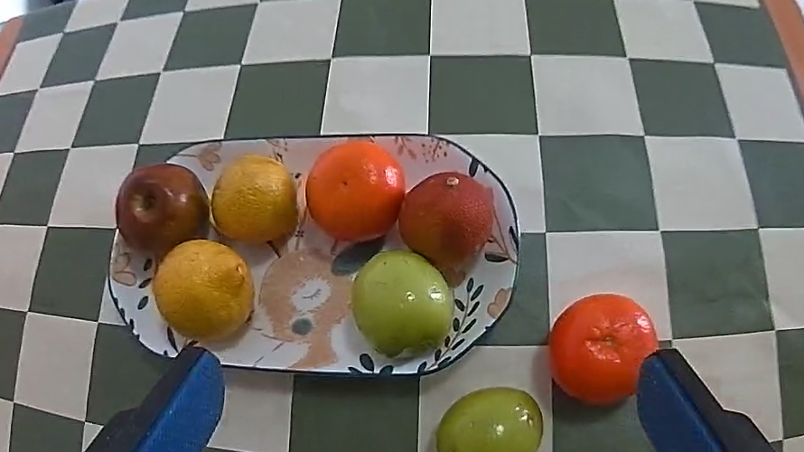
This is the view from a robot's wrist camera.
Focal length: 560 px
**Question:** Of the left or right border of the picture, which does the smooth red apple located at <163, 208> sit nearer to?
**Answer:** left

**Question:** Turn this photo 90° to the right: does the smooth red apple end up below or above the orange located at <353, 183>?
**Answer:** above

